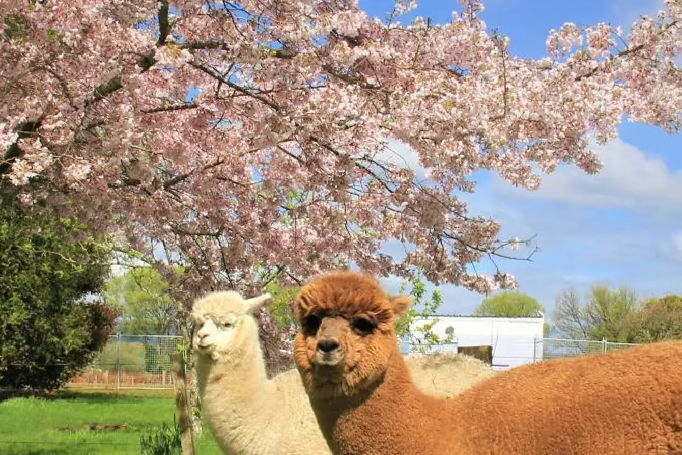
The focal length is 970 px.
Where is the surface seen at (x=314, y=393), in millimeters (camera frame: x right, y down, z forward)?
(-113, 703, 4074)

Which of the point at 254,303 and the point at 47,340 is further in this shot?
the point at 47,340

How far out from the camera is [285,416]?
6.95 meters

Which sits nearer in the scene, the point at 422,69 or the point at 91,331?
the point at 422,69

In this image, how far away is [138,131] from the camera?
7131mm

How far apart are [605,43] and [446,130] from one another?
157cm

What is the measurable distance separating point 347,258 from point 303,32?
199cm

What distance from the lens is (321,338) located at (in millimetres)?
3870

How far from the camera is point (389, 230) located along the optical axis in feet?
27.7

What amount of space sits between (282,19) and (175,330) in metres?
9.91

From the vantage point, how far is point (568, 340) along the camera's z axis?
33.2 ft

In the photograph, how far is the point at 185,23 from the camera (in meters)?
8.12

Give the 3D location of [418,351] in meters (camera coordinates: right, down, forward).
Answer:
(0.96, 1.53, 11.97)

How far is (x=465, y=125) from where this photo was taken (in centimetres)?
755

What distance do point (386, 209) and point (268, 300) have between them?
56.9 inches

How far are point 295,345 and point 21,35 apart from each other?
182 inches

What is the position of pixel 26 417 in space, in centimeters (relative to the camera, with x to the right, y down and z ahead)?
(-621, 374, 1893)

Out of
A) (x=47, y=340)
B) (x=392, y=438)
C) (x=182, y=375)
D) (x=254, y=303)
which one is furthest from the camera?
(x=47, y=340)

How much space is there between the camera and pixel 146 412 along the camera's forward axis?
20.0 meters

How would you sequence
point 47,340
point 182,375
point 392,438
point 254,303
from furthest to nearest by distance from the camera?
point 47,340, point 182,375, point 254,303, point 392,438

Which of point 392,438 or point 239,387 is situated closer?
point 392,438

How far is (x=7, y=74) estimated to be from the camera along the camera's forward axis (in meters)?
7.20

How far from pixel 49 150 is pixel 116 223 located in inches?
61.2
